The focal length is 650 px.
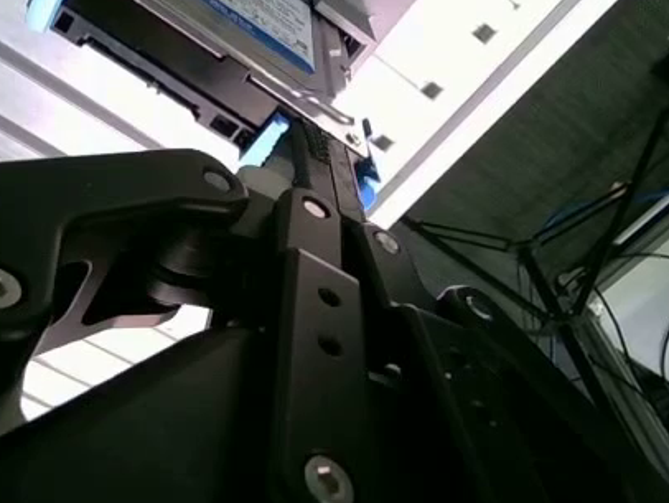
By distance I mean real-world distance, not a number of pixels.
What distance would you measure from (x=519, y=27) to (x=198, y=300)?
284mm

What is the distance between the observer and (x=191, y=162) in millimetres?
111

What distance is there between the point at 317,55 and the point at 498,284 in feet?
3.199

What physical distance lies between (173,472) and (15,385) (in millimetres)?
24

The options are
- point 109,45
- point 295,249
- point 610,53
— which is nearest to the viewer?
point 295,249

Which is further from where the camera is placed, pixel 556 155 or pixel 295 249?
pixel 556 155

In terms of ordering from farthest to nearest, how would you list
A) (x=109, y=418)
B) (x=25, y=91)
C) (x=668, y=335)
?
(x=668, y=335) > (x=25, y=91) > (x=109, y=418)

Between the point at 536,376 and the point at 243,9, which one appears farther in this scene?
the point at 243,9

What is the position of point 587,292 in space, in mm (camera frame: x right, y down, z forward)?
(406, 65, 1111)

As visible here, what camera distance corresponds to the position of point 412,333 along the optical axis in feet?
0.315

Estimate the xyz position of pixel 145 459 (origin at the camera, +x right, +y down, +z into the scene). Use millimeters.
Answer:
(-19, 21, 65)

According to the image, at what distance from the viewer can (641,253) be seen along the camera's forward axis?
129.8cm

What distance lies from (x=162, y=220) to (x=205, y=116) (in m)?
0.099

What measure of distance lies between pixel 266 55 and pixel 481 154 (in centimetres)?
114.9

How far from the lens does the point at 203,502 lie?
6.5cm

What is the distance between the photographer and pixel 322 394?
7.7cm

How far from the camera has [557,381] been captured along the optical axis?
108 millimetres

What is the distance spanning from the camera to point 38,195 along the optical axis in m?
0.086

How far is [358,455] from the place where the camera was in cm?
7.2

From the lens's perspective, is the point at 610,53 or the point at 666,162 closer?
the point at 610,53

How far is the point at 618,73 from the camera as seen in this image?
1.223 metres

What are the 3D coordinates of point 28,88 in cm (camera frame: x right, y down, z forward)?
(-16.8, -9.0, 33.8)

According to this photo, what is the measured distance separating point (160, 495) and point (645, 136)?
140.6 cm
